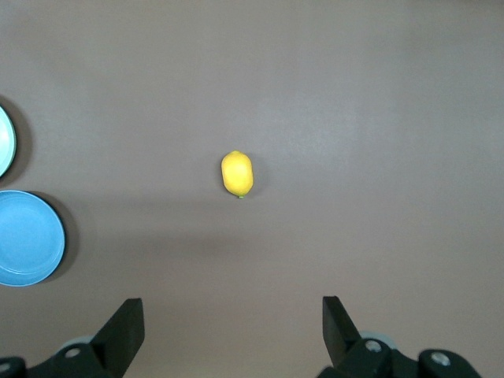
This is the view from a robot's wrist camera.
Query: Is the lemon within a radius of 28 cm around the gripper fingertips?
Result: no
